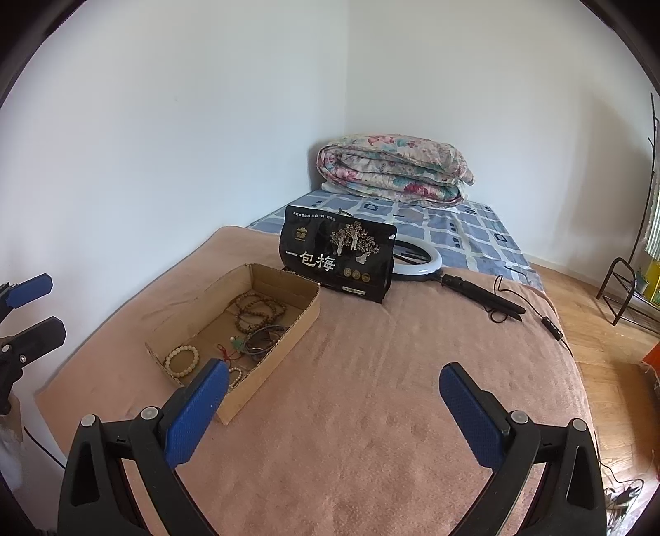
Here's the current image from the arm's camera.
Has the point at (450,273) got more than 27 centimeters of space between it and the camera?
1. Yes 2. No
1. Yes
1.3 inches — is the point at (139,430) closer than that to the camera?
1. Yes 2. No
2. No
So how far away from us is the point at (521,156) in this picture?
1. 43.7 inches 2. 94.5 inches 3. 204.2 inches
1. 43.7 inches
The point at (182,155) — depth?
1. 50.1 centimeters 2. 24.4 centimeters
1. 50.1 centimeters
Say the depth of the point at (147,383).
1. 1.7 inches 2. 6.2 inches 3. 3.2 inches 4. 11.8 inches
4. 11.8 inches
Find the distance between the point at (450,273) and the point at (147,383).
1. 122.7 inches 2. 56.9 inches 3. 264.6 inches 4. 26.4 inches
4. 26.4 inches
